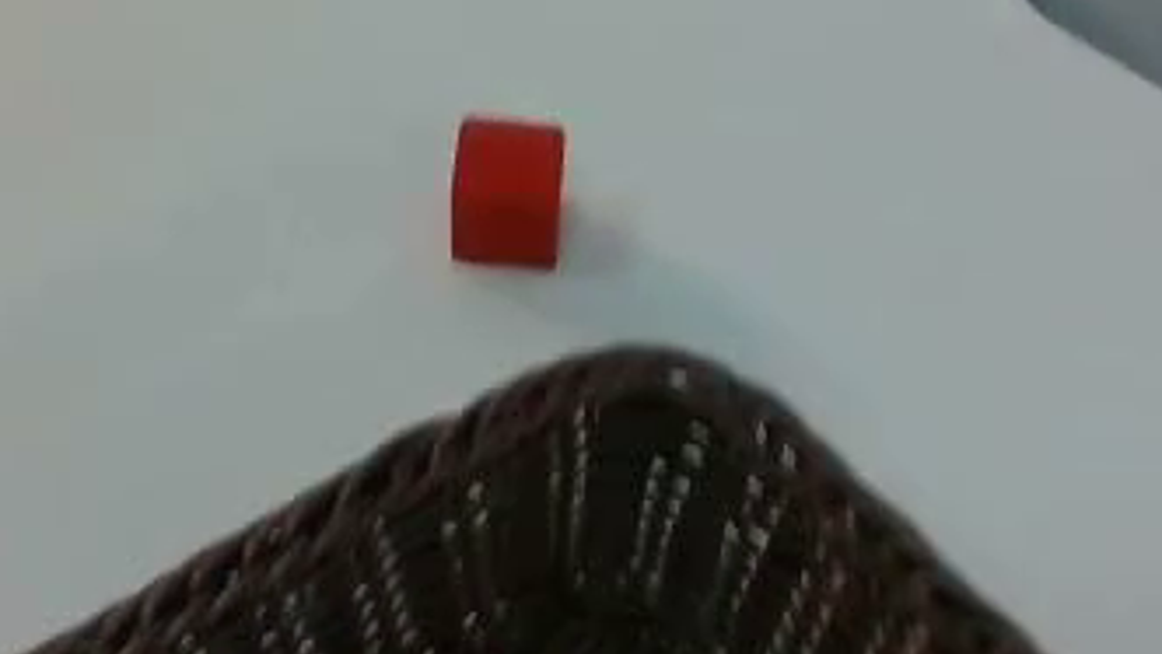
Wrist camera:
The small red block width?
2.8 centimeters
